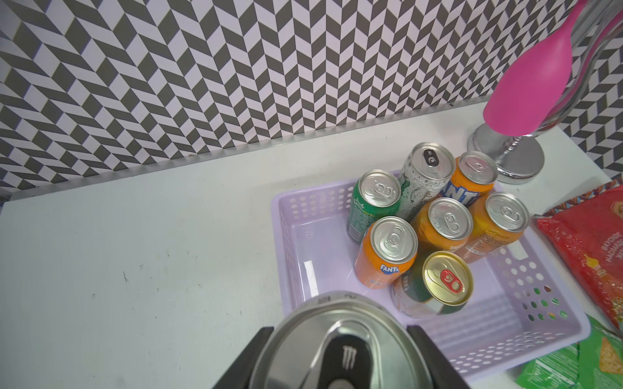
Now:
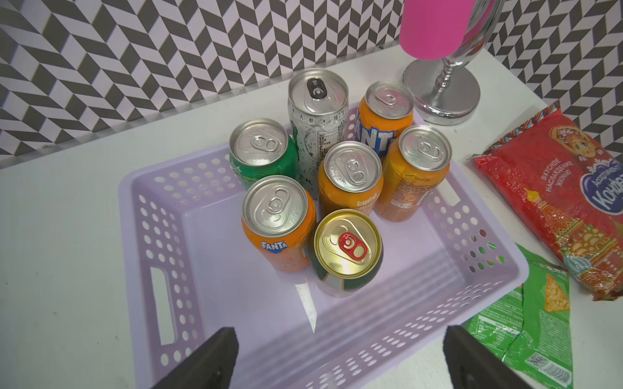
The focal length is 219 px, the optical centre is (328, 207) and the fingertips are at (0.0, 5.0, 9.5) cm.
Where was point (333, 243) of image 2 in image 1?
[436, 275]
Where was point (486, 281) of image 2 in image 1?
[545, 331]
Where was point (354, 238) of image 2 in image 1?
[452, 275]
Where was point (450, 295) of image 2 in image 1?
[509, 336]
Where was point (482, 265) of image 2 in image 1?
[543, 316]
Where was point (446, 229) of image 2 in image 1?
[509, 278]
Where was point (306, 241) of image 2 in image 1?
[407, 269]
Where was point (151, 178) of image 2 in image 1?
[288, 199]
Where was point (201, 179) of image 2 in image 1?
[316, 203]
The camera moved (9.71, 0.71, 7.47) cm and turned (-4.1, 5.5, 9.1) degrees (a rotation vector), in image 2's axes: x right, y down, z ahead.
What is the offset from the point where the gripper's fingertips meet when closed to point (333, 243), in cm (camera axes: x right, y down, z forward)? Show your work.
Same point in image 1: (436, 275)
Lens distortion: small
Corrected for the turn = (436, 275) rotated by (4.1, -5.5, -9.1) degrees = (417, 241)
Shift in x = 417 - 333 = 84 px
Pixels from centre = 417 - 328 = 89 px
Depth = (focal length · move right - pixels from centre · move ahead) / shift = (219 · 9.71 - 89 · 7.47) / 84 = (2126.49 - 664.83) / 84 = 1461.66 / 84 = 17.4 cm
Right of the camera ≈ 0.4 cm
Down from the camera ≈ 2.6 cm
From the fingertips = (right, down, depth) - fingertips = (0.4, 2.6, 17.4) - (0.0, 5.0, 9.5) = (0.4, -2.4, 7.9) cm
Between the fingers? no
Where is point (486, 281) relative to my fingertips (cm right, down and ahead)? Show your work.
Same point in image 1: (545, 331)
Lens distortion: small
Corrected for the turn = (545, 331) rotated by (4.1, -5.5, -9.1) degrees = (515, 272)
Shift in x = 515 - 486 = 29 px
Pixels from centre = 515 - 328 = 187 px
Depth = (focal length · move right - pixels from centre · move ahead) / shift = (219 · 9.71 - 187 · 7.47) / 29 = (2126.49 - 1396.89) / 29 = 729.6 / 29 = 25.2 cm
Right of the camera ≈ 18.0 cm
Down from the camera ≈ 7.9 cm
From the fingertips = (right, down, depth) - fingertips = (18.0, 7.9, 25.2) - (0.0, 5.0, 9.5) = (18.0, 2.9, 15.7) cm
Between the fingers? no
